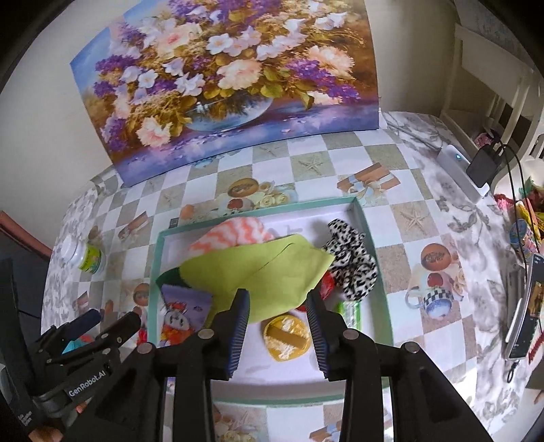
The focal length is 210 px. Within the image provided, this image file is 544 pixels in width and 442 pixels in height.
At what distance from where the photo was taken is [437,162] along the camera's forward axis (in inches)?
10.97

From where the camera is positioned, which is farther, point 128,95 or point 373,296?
point 128,95

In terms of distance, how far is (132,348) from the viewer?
246 millimetres

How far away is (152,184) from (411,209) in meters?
0.499

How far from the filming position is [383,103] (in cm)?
35.7

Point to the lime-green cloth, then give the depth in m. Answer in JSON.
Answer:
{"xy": [265, 271], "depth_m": 0.218}

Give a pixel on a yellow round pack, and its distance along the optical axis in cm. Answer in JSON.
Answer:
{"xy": [286, 335], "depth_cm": 20.4}

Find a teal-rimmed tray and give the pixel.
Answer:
[374,258]

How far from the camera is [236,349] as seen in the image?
78 millimetres

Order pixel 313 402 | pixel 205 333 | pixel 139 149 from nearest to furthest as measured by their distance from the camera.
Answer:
pixel 205 333, pixel 313 402, pixel 139 149

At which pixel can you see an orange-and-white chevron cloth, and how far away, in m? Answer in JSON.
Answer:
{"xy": [234, 231], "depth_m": 0.200}

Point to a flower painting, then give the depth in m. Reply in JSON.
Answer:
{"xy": [231, 78], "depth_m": 0.269}

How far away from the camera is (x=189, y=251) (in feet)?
0.606

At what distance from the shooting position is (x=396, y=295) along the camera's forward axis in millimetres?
215

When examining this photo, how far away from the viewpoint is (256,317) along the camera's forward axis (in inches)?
7.72

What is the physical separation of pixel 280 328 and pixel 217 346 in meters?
0.148

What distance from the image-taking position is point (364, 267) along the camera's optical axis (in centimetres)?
19.5

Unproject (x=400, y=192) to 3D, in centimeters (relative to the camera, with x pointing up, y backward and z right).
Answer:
(7.1, -27.0, 18.8)

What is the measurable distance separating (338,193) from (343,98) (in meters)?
0.186

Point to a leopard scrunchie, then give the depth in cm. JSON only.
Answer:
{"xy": [354, 269], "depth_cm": 20.8}

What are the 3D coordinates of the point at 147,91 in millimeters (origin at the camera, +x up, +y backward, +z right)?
(277, -260, -239)

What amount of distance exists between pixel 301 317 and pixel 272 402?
0.343 feet

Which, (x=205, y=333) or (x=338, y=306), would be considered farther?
(x=338, y=306)
